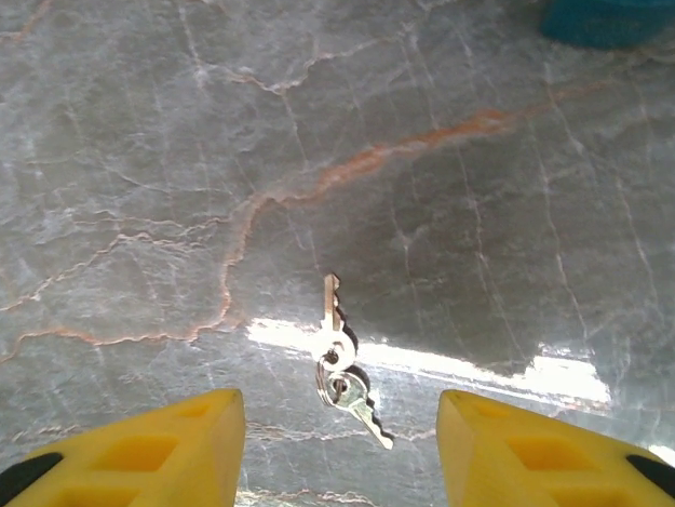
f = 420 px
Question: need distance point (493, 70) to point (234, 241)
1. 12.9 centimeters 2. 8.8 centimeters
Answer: 2. 8.8 centimeters

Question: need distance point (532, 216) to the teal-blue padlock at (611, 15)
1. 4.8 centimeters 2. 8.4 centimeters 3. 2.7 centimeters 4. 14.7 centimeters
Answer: 1. 4.8 centimeters

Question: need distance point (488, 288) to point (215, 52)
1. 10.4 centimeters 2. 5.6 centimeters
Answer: 1. 10.4 centimeters

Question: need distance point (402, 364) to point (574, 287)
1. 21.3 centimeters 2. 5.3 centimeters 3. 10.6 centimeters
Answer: 2. 5.3 centimeters

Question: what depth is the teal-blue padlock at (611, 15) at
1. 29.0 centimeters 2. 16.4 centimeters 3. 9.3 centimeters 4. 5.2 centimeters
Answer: 3. 9.3 centimeters

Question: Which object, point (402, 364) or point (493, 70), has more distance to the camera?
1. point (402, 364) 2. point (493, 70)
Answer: 1. point (402, 364)

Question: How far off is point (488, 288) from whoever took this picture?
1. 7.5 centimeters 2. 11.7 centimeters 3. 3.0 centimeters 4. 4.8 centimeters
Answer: 2. 11.7 centimeters

